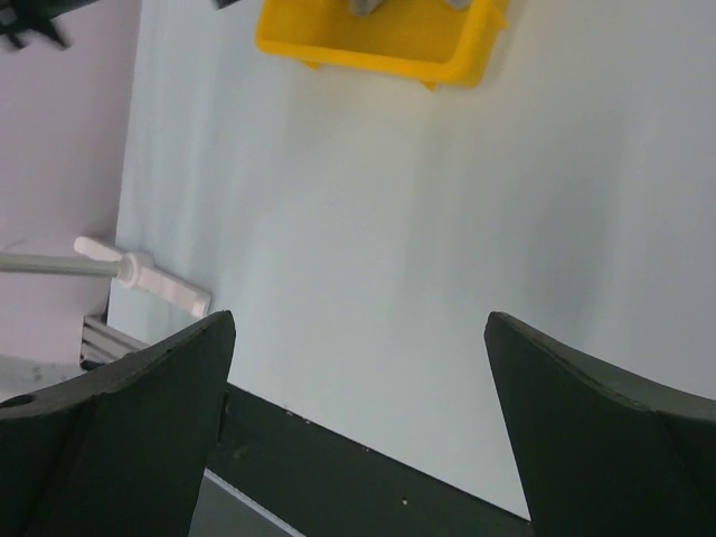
Point (340, 377) appears at a camera distance of 453 millimeters.
Of the two, point (124, 479) and point (432, 262), the farther is point (432, 262).
Point (91, 322) sits 772 millimeters from the camera.
Comparing point (608, 490) with point (337, 332), the object at greater depth is point (337, 332).
The range from the camera to point (292, 91) is 506 millimeters.
From point (337, 332) to point (124, 479) it is 376 millimeters.
